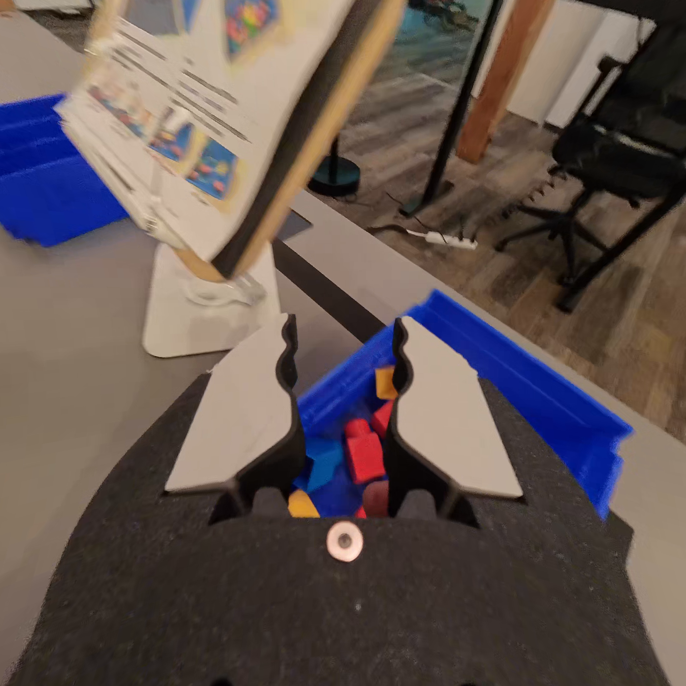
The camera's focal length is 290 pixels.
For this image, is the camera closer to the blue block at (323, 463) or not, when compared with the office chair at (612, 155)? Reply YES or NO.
YES
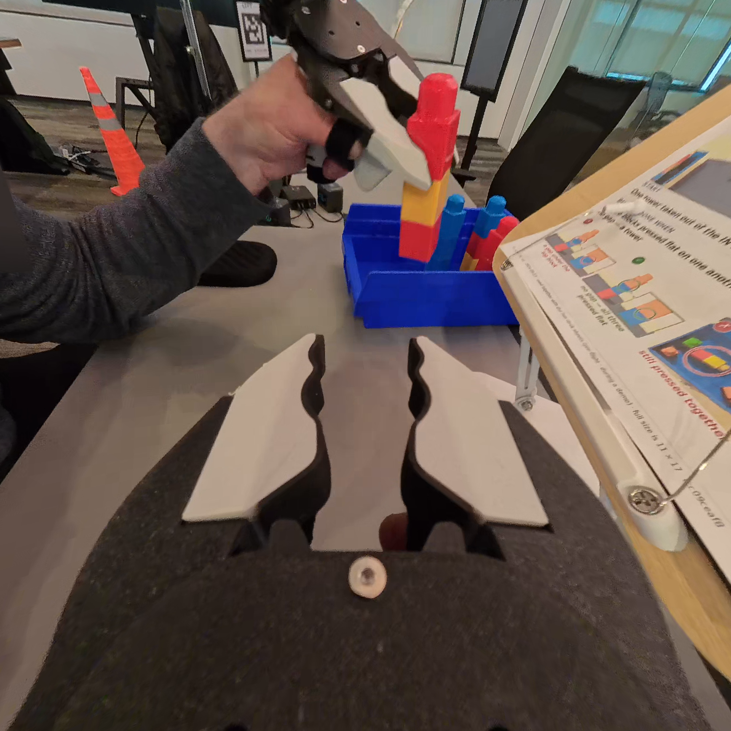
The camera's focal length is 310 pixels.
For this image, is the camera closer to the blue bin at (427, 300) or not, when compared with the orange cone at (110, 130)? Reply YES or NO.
YES
